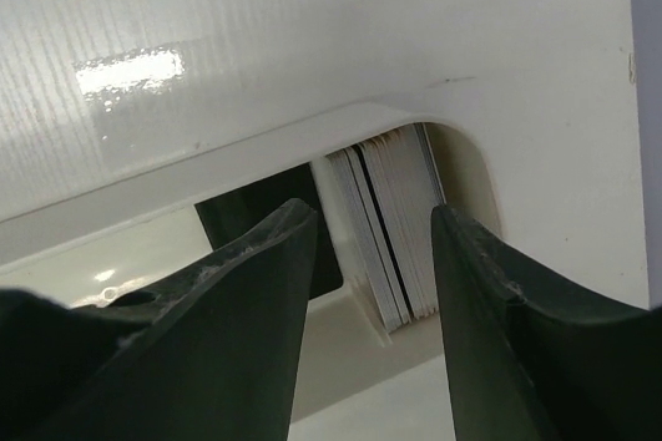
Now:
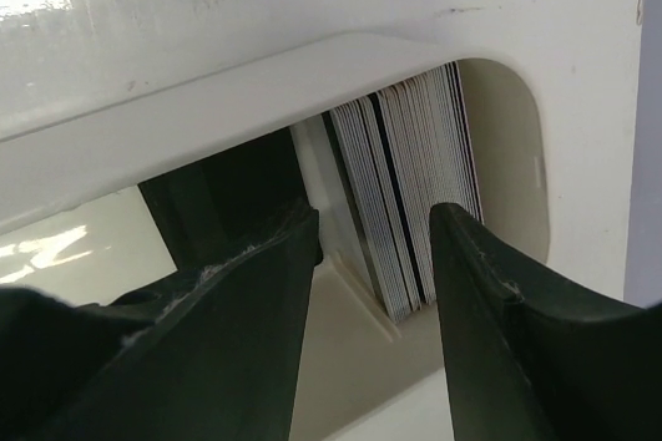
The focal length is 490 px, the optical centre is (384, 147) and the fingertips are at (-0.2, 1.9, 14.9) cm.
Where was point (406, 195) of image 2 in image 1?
[390, 227]
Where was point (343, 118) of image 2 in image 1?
[336, 166]
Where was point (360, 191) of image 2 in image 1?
[353, 222]
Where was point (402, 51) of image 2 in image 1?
[378, 115]
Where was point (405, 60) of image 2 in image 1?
[377, 121]
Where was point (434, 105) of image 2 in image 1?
[408, 157]
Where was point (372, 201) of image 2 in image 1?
[362, 230]
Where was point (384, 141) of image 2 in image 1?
[369, 183]
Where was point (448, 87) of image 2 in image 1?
[419, 143]
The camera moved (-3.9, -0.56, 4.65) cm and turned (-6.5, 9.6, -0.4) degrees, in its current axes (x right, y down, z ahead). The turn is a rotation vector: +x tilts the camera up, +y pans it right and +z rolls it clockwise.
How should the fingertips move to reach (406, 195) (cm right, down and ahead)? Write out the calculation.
In image 1: (390, 227)
Lens distortion: small
Corrected for the turn = (390, 227) rotated by (6.5, -9.6, 0.4) degrees = (307, 171)
Shift in x = 307 - 406 = -99 px
Pixels from centre = 307 - 384 = -77 px
Depth = (focal length * move right - pixels from centre * move ahead) / shift = (490 * (-3.9) - (-77) * 4.65) / (-99) = (-1911 - (-358.05)) / (-99) = -1552.95 / (-99) = 15.7 cm
Right of the camera = (x - centre x) * depth / focal length = (406 - 384) * 15.7 / 490 = 0.7 cm
Down from the camera = (y - centre y) * depth / focal length = (195 - 147) * 15.7 / 490 = 1.5 cm
Offset = (right, down, depth) - fingertips = (0.7, 1.5, 15.7) - (-0.2, 1.9, 14.9) = (0.9, -0.4, 0.8) cm
Between the fingers? maybe
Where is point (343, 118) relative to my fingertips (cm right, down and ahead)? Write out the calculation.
In image 1: (336, 166)
Lens distortion: small
Corrected for the turn = (336, 166) rotated by (6.5, -9.6, 0.4) degrees = (251, 109)
Shift in x = 251 - 343 = -92 px
Pixels from centre = 251 - 384 = -133 px
Depth = (focal length * move right - pixels from centre * move ahead) / shift = (490 * (-3.9) - (-133) * 4.65) / (-92) = (-1911 - (-618.45)) / (-92) = -1292.55 / (-92) = 14.0 cm
Right of the camera = (x - centre x) * depth / focal length = (343 - 384) * 14.0 / 490 = -1.2 cm
Down from the camera = (y - centre y) * depth / focal length = (118 - 147) * 14.0 / 490 = -0.8 cm
Offset = (right, down, depth) - fingertips = (-1.2, -0.8, 14.0) - (-0.2, 1.9, 14.9) = (-1.0, -2.7, -0.9) cm
Between the fingers? no
